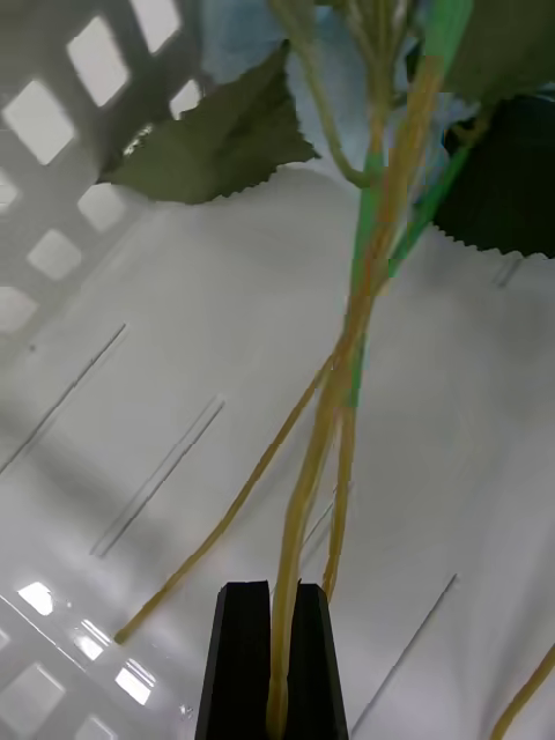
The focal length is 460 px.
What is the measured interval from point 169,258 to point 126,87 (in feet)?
0.205

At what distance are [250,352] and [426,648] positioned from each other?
0.126 m

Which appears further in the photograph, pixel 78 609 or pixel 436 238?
pixel 436 238

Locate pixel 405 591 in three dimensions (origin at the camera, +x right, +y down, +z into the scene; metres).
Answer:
(0.047, 0.080, 0.164)

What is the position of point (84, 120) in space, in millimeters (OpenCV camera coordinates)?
(-59, -78, 140)

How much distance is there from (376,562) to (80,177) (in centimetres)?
17.1

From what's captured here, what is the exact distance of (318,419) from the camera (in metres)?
0.176

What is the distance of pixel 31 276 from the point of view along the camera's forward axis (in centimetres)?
16.2

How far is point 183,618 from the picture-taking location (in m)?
0.162

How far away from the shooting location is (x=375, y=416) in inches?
6.92

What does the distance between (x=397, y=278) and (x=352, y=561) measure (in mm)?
112

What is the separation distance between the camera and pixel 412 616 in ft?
0.531

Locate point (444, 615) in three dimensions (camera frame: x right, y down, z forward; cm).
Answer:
(6.1, 8.9, 16.2)

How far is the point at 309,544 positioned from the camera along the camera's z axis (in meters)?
0.167

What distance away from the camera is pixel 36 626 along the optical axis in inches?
6.24

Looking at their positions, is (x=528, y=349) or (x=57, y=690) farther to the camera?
(x=528, y=349)

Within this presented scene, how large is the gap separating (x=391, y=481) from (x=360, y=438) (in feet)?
0.064

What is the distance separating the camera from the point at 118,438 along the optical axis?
0.174m

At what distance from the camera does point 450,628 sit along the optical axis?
6.34 inches

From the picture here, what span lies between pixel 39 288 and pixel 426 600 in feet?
0.600
